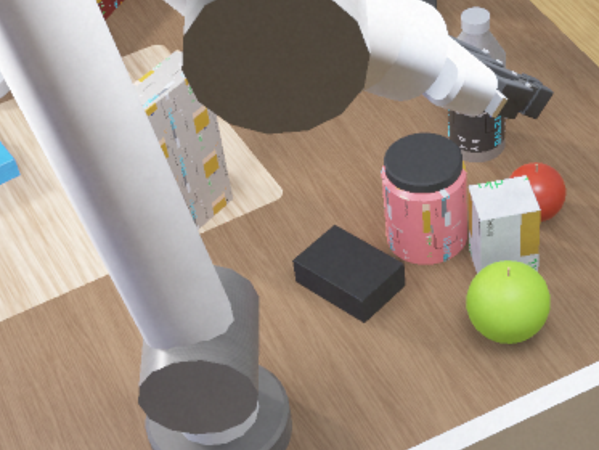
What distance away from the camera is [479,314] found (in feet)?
4.055

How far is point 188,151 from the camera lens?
4.469ft

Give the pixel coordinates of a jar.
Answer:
(424, 198)

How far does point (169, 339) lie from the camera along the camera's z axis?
1.079 metres

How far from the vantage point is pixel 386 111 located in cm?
154.0

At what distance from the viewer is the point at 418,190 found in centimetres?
128.2

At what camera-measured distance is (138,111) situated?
95.5cm

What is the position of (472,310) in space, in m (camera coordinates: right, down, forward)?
(0.166, 0.082, 1.244)

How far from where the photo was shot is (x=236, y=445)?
117.6cm

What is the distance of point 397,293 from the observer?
1.334 metres

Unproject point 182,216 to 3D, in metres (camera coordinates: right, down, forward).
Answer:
(-0.090, -0.006, 1.022)
